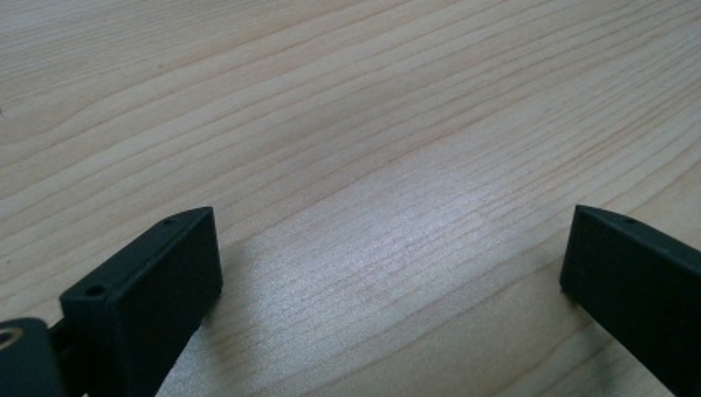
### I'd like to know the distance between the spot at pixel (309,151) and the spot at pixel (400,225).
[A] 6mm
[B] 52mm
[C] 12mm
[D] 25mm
B

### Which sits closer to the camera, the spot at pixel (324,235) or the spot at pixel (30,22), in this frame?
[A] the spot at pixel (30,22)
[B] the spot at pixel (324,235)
B

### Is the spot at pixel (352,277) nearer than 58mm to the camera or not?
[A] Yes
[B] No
B

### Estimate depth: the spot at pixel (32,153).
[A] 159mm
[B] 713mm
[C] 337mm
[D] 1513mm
A

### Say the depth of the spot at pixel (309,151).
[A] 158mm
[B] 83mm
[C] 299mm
A

